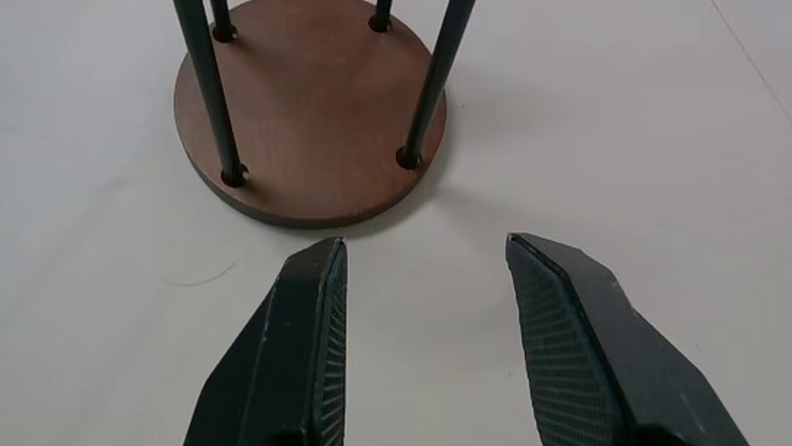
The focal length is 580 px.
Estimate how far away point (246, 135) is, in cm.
20.9
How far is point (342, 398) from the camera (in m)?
0.079
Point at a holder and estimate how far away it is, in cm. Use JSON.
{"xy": [319, 72], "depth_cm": 22.5}
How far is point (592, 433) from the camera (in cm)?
6.5
